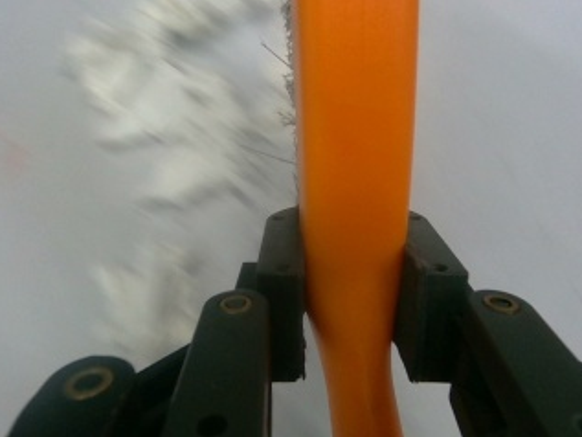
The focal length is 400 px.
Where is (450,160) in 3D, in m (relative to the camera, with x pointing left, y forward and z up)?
(-0.079, 0.194, 0.029)

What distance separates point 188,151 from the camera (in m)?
0.217

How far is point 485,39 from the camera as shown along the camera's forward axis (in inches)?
8.13

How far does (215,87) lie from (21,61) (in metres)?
0.130

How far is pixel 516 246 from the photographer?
0.180m

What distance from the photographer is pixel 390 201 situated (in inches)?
3.09

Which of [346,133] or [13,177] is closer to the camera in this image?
[346,133]

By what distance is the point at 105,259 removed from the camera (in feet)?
0.686

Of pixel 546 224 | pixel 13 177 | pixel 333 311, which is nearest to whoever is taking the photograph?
pixel 333 311

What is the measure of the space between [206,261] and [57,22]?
0.188 m

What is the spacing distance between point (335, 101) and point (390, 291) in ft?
0.134

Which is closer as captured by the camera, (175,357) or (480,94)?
(175,357)

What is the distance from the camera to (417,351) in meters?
0.077

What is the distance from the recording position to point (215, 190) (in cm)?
20.8

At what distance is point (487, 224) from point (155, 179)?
0.556 ft

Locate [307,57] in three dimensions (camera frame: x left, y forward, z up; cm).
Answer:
(-0.3, 7.4, 3.0)

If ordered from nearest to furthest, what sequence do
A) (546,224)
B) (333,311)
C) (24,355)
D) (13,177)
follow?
(333,311), (546,224), (24,355), (13,177)

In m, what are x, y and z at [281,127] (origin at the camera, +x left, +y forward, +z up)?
(0.005, 0.212, 0.048)

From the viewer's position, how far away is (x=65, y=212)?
8.66 inches

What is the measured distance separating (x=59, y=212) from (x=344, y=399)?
0.635 feet

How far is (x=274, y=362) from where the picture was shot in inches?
3.10

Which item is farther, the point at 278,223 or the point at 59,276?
the point at 59,276
